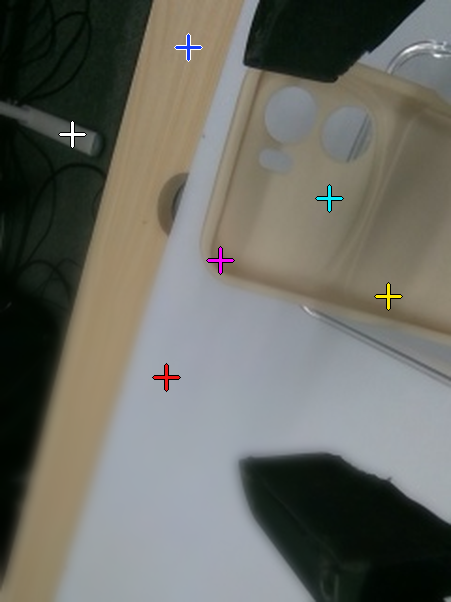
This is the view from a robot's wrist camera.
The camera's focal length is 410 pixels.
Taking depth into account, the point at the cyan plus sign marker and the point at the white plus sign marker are 51 inches apart.
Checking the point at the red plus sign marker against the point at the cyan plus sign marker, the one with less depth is the point at the cyan plus sign marker.
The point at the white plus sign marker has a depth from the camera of 49 inches.
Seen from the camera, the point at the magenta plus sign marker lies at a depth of 6 inches.
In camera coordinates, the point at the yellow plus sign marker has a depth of 6 inches.
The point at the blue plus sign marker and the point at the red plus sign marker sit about 9 inches from each other.
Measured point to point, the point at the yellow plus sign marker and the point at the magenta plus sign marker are 3 inches apart.
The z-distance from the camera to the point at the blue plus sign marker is 11 inches.
